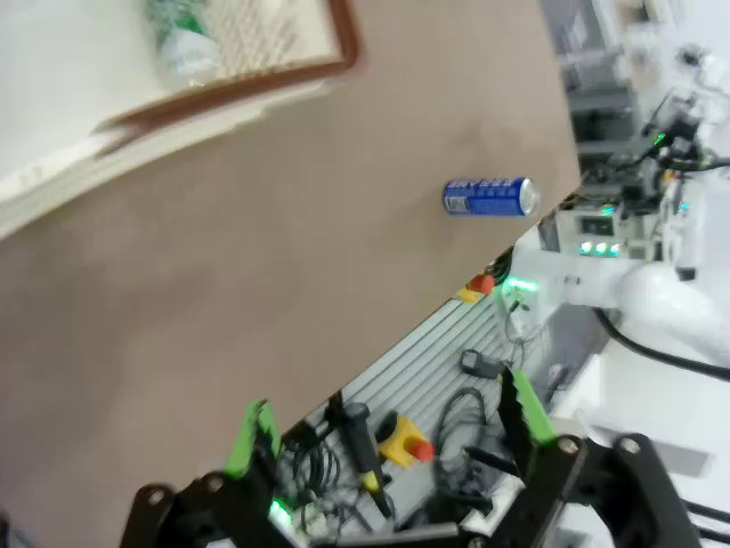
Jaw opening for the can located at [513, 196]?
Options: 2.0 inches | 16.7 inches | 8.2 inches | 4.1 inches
2.0 inches
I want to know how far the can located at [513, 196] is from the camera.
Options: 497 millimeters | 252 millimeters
497 millimeters
